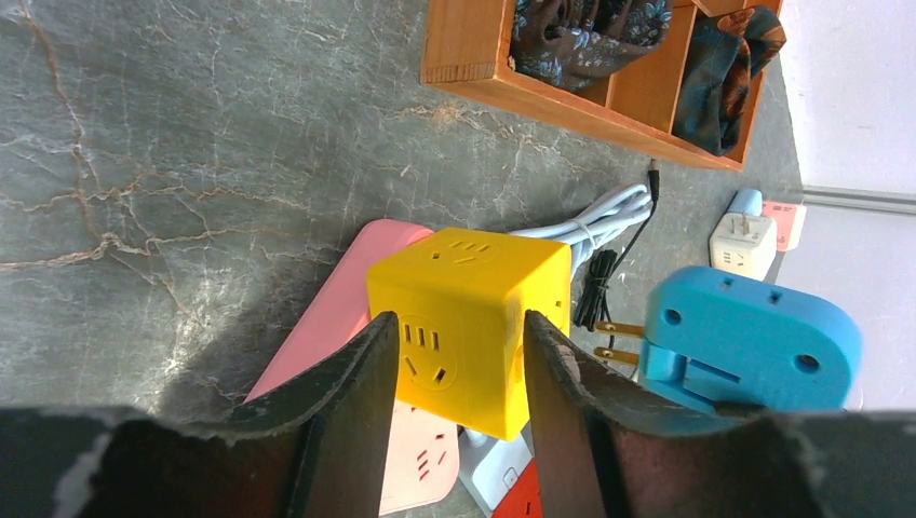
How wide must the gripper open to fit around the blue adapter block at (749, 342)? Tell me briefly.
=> Approximately 3.7 cm.
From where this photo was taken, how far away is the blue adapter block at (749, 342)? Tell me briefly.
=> Roughly 13.1 cm from the viewpoint.
